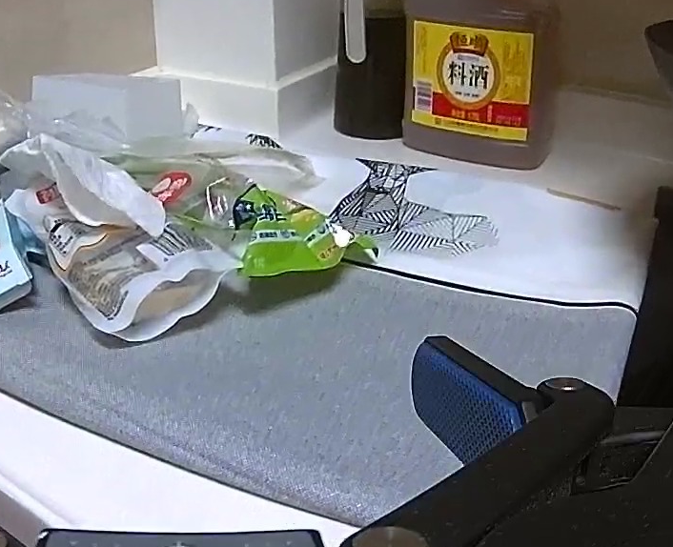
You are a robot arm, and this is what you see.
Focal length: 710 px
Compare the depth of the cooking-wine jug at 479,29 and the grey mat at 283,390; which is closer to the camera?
grey mat
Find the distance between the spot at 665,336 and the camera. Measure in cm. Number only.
38.8
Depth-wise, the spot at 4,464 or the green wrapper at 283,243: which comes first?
spot at 4,464
